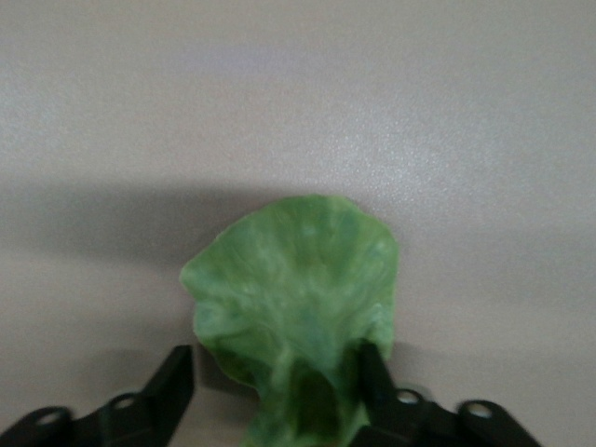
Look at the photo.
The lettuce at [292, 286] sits 5 cm from the gripper's fingertips.
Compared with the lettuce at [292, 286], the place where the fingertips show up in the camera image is lower.
